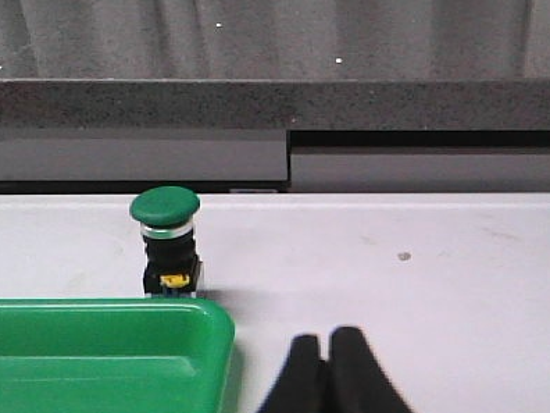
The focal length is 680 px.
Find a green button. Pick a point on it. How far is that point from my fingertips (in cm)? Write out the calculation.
Where the fingertips would meet: pixel (338, 383), depth: about 11.7 cm
Green button: pixel (165, 205), depth: about 38.2 cm
Ahead = object depth - fingertip depth = 38.2 - 11.7 = 26.5 cm
Right of the fingertips: about -8.9 cm
Down from the fingertips: about -2.6 cm
Total distance = sqrt(ahead^2 + right^2 + down^2) = sqrt(26.5^2 + (-8.9)^2 + (-2.6)^2) = 28.1 cm
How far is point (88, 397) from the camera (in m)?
0.359
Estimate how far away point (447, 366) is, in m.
0.378
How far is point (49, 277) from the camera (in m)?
0.458
